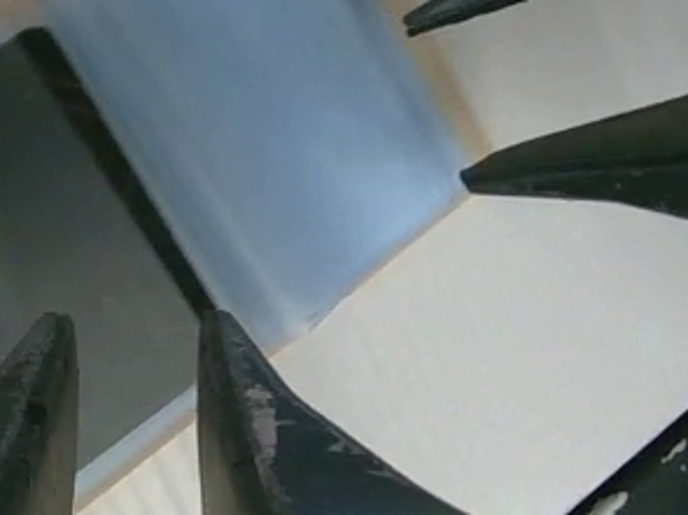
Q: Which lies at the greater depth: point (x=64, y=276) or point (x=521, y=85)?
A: point (x=521, y=85)
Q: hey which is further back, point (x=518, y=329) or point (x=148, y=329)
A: point (x=518, y=329)
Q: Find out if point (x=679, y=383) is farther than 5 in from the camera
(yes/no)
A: Yes
